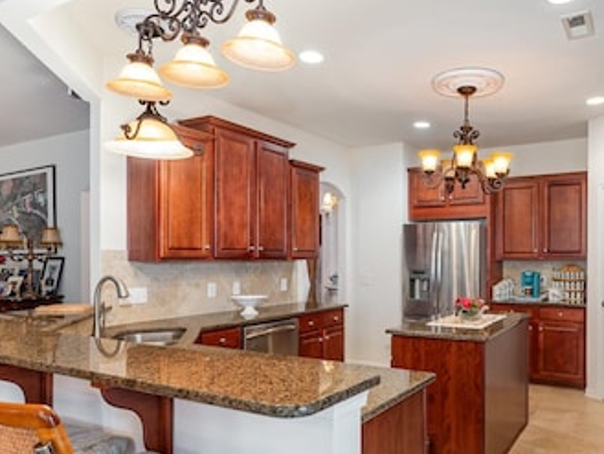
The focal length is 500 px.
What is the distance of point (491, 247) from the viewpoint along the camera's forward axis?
5306 mm

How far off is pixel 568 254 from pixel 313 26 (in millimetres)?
3623

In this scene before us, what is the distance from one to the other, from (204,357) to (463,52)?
2.57 meters

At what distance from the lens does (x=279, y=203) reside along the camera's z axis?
14.9ft

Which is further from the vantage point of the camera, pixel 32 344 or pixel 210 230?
pixel 210 230

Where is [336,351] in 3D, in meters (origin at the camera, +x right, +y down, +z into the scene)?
(0.37, 1.25, 4.93)

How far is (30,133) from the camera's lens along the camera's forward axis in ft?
19.9

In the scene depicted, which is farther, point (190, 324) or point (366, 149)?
point (366, 149)

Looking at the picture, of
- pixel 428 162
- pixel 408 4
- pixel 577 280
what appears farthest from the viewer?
pixel 577 280

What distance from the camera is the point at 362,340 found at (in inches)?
234

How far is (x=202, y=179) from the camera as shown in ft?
12.9

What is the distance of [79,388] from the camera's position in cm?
194

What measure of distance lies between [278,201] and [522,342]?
7.79 feet

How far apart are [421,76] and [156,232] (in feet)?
7.14

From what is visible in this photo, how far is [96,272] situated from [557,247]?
4297 mm

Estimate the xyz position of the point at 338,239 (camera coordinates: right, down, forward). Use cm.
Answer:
(49, 17, 623)

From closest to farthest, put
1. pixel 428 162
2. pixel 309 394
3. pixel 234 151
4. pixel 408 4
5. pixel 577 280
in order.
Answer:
pixel 309 394 < pixel 408 4 < pixel 428 162 < pixel 234 151 < pixel 577 280

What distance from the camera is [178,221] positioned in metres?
3.77

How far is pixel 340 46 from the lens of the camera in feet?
10.6

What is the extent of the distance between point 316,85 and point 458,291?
2.74 m

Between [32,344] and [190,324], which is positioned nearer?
[32,344]

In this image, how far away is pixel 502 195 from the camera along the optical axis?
540 centimetres

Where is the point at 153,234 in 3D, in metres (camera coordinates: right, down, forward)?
(-0.98, 0.06, 3.70)
